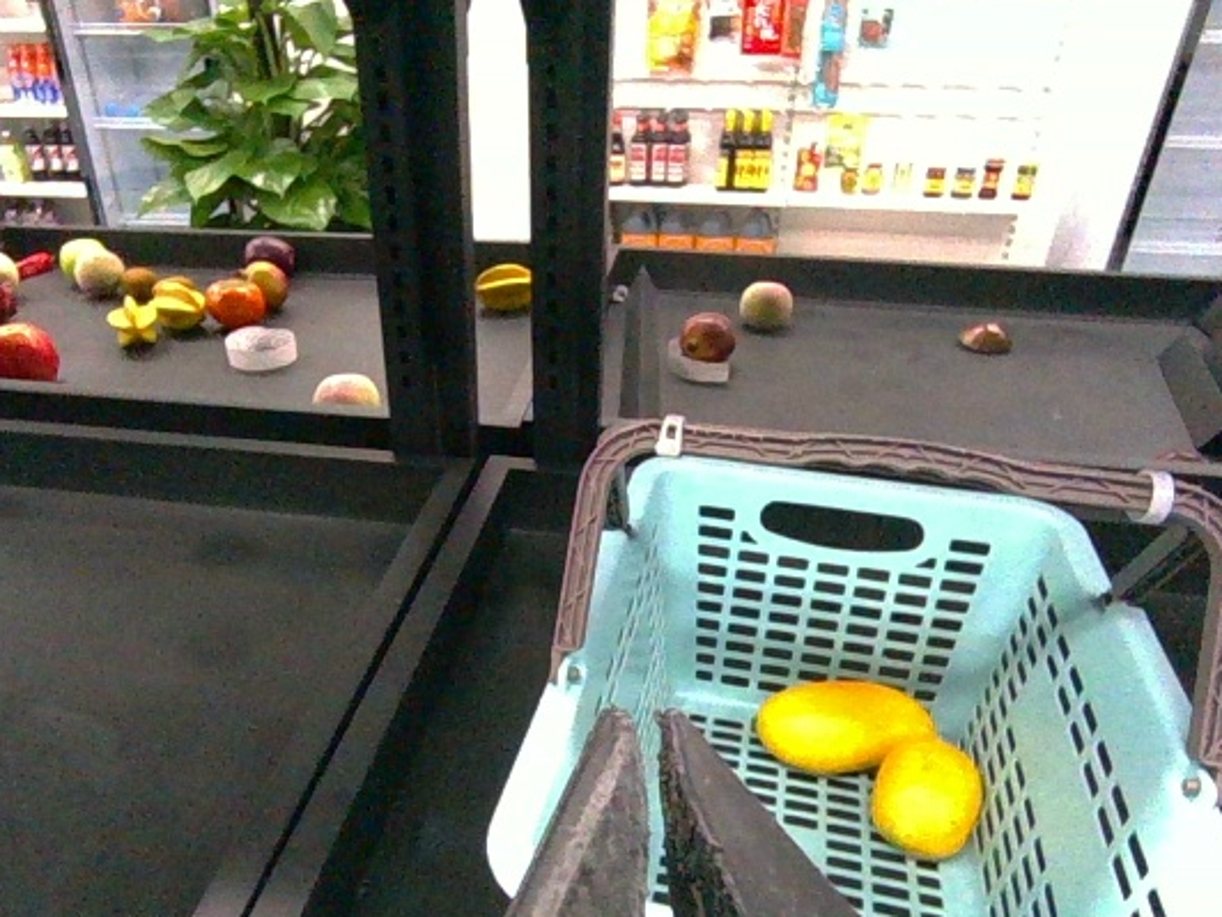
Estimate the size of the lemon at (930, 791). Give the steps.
Actual size ≈ 7.1 cm
Edge pixels: (903, 846), (952, 747)
Size in pixels = sqrt((952 - 903)^2 + (846 - 747)^2) = 110 px
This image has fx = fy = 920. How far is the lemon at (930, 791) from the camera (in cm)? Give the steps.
Distance from the camera = focal length * actual size / size in pixels = 920 * 7.1 / 110 = 59.4 cm
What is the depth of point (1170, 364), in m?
1.29
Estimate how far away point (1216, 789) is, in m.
0.37
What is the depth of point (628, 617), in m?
0.55
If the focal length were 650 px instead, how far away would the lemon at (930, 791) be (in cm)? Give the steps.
Distance from the camera = focal length * actual size / size in pixels = 650 * 7.1 / 110 = 42.0 cm
